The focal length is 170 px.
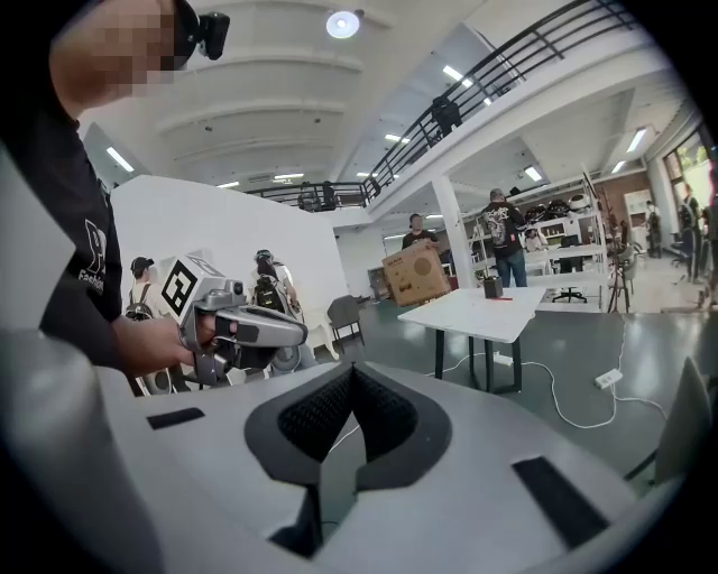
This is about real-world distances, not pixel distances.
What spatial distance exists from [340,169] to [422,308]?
6.601m

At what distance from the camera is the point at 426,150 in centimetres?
281.5

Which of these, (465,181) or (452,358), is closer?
(452,358)

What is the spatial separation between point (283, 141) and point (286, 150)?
0.566m

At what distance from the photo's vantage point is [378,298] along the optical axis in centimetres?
564.0

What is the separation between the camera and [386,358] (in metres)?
1.993

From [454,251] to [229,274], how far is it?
3.527 meters

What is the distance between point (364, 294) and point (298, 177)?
5.778m

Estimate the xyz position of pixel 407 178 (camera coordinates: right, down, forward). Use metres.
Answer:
(1.040, -2.123, 3.050)

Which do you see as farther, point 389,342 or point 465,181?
point 465,181

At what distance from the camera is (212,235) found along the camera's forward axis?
1870 millimetres

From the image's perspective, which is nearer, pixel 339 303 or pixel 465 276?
pixel 339 303

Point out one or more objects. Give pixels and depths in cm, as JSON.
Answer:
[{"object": "table", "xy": [494, 308], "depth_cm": 74.0}]

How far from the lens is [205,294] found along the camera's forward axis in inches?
6.56

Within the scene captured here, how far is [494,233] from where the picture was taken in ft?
5.603

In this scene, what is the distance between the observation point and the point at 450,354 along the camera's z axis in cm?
163.9

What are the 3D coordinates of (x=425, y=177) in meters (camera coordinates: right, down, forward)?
(1.296, -1.979, 2.748)

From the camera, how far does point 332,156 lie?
19.383 feet
